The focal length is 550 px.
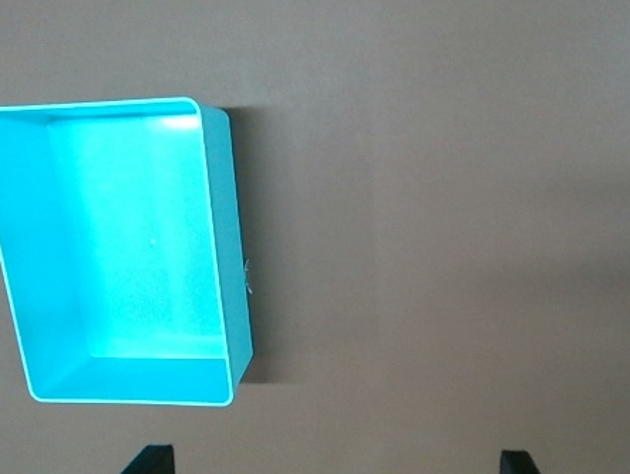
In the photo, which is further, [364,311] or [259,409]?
[259,409]

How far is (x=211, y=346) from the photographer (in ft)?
2.297

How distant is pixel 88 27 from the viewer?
2.132 feet

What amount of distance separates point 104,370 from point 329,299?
294mm

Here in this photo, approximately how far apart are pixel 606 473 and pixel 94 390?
622 millimetres

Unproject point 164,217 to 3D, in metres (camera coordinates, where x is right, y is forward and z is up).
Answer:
(-0.177, 0.678, 0.023)

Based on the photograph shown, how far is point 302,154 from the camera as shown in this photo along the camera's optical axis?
0.628 metres

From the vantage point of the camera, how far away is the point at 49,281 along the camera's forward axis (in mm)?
680

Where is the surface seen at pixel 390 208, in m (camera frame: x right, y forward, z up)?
(0.086, 0.620, 0.032)

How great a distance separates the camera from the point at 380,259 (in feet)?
2.079

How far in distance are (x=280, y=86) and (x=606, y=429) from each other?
1.814 feet

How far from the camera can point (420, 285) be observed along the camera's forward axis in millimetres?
630

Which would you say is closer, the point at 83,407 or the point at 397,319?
the point at 397,319

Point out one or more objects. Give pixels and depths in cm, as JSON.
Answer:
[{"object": "turquoise bin", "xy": [113, 252], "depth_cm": 70.2}]

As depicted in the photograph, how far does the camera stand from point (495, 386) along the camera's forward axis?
636 millimetres

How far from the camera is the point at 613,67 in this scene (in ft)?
1.784

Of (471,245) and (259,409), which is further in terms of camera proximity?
(259,409)

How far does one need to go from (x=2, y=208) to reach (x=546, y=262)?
59.5cm
